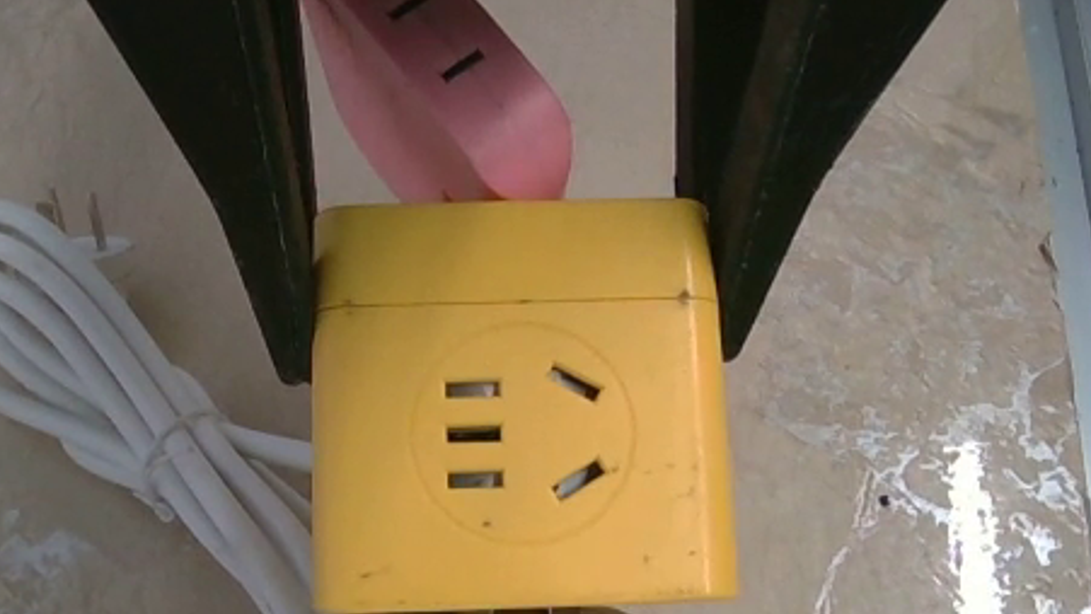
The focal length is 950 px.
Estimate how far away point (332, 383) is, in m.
0.132
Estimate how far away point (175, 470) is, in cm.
26.5
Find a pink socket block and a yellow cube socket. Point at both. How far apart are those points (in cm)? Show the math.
Pink socket block: at (443, 102), depth: about 13.5 cm
Yellow cube socket: at (518, 395), depth: about 13.2 cm
Gap in the image plane: about 4.3 cm
Depth gap = 13.5 - 13.2 = 0.3 cm
Distance = sqrt(gap in the image plane^2 + depth gap^2) = sqrt(4.3^2 + 0.3^2) = 4.3 cm
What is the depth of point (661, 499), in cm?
13.1
